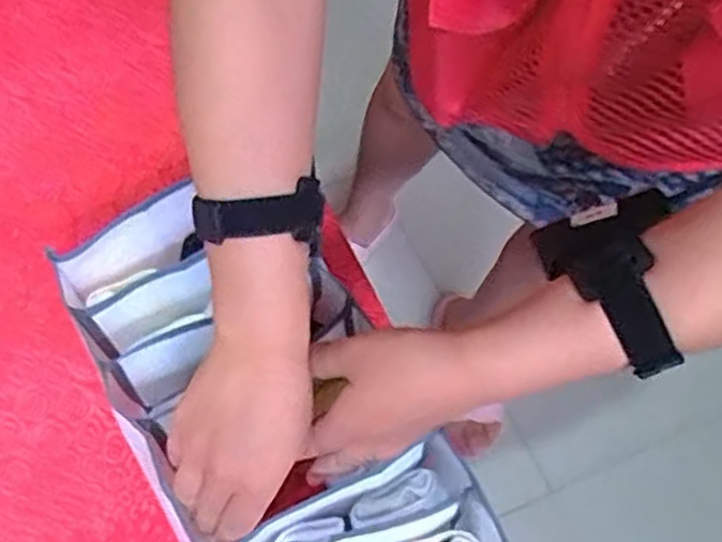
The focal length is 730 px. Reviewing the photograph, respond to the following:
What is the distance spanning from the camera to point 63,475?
0.554 metres

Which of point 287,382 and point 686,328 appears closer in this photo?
point 686,328

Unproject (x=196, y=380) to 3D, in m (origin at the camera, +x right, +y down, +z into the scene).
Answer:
(-0.097, 0.065, 0.418)

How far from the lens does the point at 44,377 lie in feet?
1.947

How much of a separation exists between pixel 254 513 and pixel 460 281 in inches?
30.24

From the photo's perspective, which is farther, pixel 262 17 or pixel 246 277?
pixel 246 277

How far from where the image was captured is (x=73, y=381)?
0.592 metres

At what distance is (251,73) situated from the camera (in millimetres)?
357

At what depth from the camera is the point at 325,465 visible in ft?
1.543

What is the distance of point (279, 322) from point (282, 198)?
0.068 meters

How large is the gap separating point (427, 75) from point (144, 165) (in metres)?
0.297

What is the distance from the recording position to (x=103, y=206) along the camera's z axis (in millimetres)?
672

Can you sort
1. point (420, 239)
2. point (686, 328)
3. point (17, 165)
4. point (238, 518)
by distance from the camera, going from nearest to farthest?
1. point (686, 328)
2. point (238, 518)
3. point (17, 165)
4. point (420, 239)

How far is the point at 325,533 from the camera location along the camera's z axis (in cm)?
49.2

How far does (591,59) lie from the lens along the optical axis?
423 millimetres

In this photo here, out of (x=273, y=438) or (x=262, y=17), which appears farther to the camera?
(x=273, y=438)

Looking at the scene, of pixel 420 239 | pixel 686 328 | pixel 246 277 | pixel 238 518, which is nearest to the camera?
pixel 686 328

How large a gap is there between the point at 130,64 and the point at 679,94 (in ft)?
1.700

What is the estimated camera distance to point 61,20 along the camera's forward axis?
2.528 ft

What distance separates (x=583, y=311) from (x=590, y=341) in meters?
0.015

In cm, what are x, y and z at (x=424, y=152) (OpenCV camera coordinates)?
(7.9, -15.0, 96.4)

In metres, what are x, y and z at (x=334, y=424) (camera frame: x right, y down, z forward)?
(-0.016, 0.091, 0.425)

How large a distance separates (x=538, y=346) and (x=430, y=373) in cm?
5.7
